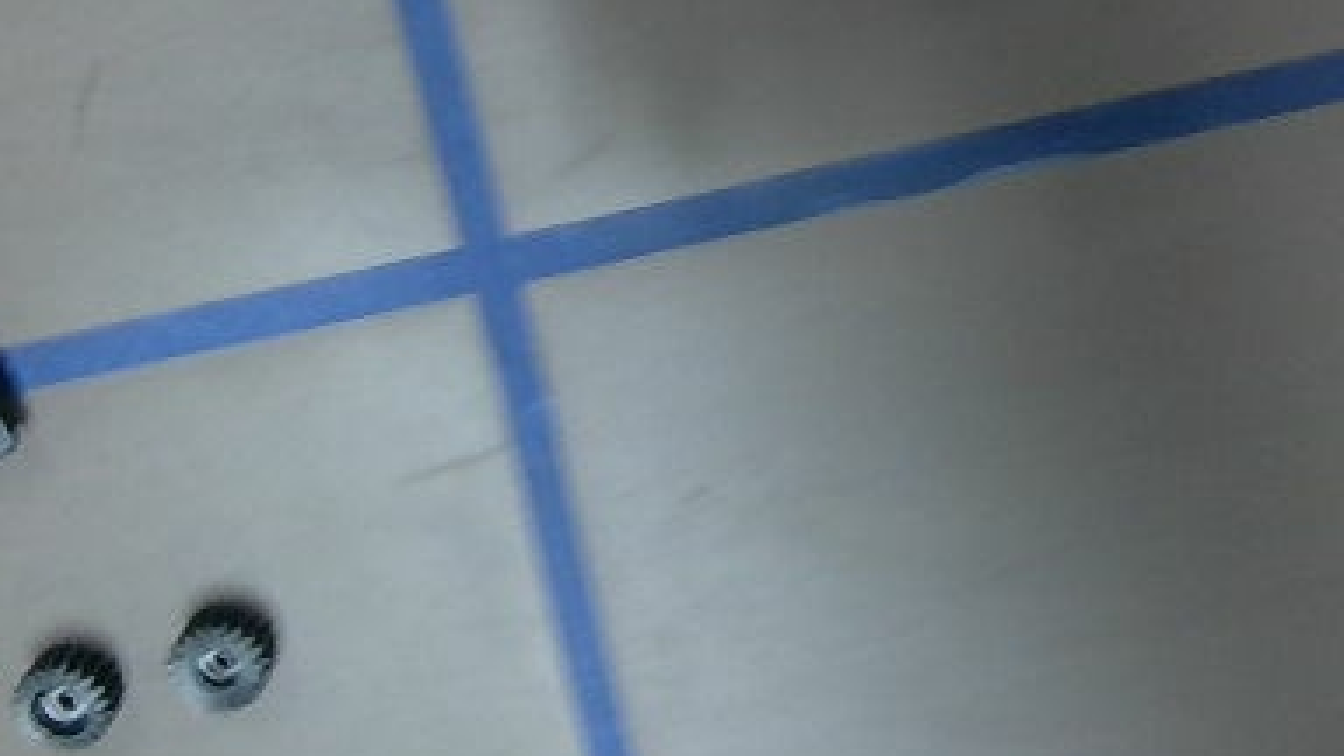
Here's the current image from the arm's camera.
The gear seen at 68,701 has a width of 0.022 m.
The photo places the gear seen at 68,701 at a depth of 0.359 m.
